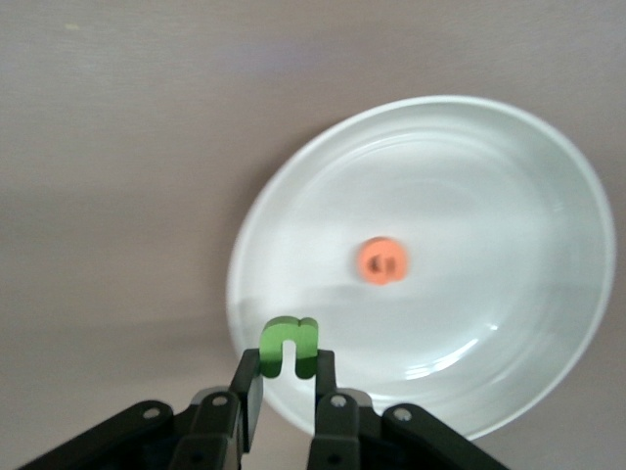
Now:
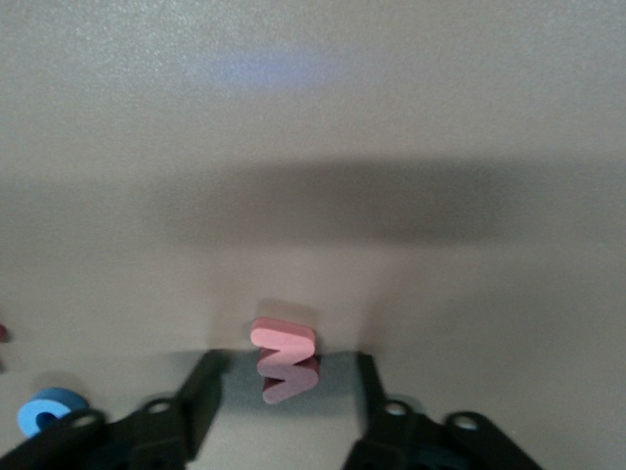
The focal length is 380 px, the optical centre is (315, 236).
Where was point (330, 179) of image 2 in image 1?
out of view
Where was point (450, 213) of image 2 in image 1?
[8, 355]
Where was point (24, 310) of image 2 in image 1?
out of view
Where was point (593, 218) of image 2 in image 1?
[106, 352]
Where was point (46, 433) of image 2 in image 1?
on the gripper
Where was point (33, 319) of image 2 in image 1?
out of view
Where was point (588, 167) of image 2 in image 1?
[90, 324]
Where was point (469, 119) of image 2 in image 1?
[0, 302]
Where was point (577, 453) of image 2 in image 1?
out of view
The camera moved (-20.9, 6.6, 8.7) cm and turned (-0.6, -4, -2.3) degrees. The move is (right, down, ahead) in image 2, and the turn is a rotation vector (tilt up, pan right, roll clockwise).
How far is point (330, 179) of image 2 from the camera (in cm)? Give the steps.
In image 1: out of view, so can't triangulate
Estimated depth ≈ 13.3 cm
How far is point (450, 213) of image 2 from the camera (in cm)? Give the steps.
In image 1: (8, 355)
Lens distortion: small
Without the rotation = (8, 355) rotated by (0.6, 4, 2.3) degrees = (46, 333)
Parallax in x = 46 − 450 = -404 px
Pixels from centre = 46 − 315 = -269 px
Depth = (focal length × move right − pixels from centre × move ahead) / parallax = (380 × (-20.9) − (-269) × 8.7) / (-404) = (-7942 − (-2340.3)) / (-404) = -5601.7 / (-404) = 13.9 cm
